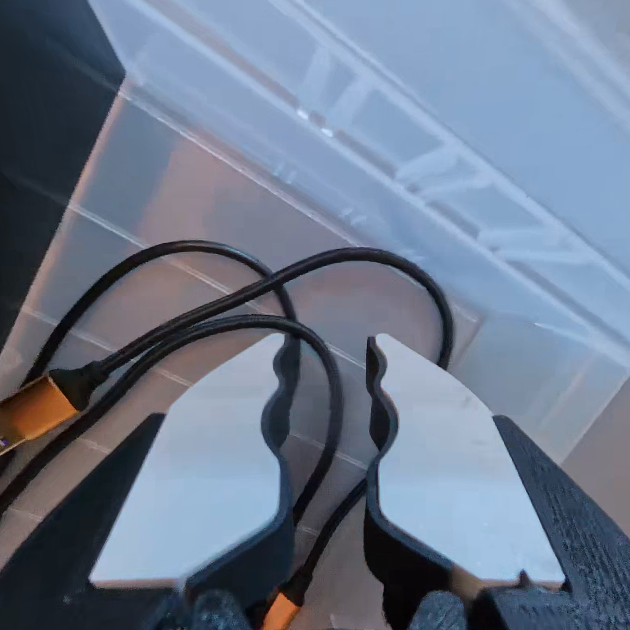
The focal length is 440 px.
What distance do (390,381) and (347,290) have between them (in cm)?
5.2

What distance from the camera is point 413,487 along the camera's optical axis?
0.241 ft

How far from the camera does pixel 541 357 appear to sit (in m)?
0.125

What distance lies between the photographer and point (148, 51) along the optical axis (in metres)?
0.102

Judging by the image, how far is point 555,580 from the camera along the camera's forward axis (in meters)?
0.057

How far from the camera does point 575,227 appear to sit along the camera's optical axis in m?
0.070

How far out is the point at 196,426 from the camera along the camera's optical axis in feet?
0.294

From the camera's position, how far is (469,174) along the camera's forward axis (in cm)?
7.5

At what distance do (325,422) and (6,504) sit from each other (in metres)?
0.107

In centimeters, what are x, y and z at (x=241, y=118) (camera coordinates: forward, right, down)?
(11.0, -1.7, -4.4)

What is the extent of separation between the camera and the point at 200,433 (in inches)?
3.45

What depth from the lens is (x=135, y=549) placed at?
0.063 m

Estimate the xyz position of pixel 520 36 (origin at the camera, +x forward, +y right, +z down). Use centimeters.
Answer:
(4.6, 2.0, -2.7)

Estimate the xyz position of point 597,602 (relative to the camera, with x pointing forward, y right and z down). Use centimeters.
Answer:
(5.4, 3.9, 4.0)
